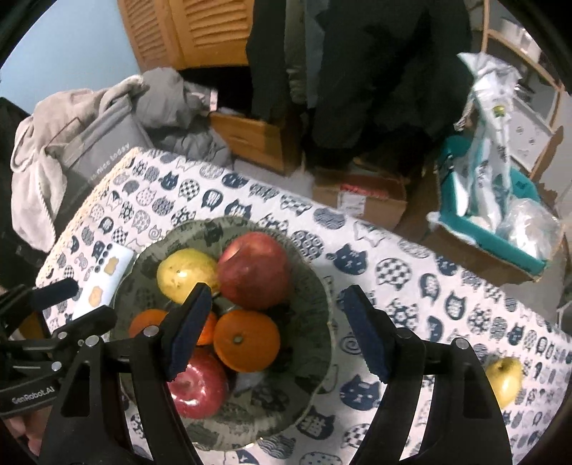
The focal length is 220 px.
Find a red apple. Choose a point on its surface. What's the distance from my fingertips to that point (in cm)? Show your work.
Where the fingertips would meet: pixel (278, 292), depth: about 12.9 cm
Red apple: pixel (255, 264), depth: about 18.1 cm
Forward = object depth - fingertip depth = 18.1 - 12.9 = 5.2 cm
Right of the fingertips: about -1.9 cm
Down from the fingertips: about -1.0 cm
Distance = sqrt(forward^2 + right^2 + down^2) = sqrt(5.2^2 + (-1.9)^2 + (-1.0)^2) = 5.6 cm
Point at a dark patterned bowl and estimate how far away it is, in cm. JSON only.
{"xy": [267, 402], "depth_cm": 17.5}
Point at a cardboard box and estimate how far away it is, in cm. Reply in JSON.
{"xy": [376, 199], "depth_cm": 54.2}
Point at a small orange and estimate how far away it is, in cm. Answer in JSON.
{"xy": [247, 336], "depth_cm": 17.0}
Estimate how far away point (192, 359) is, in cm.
16.1
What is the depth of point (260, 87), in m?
0.436
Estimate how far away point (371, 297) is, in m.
0.209
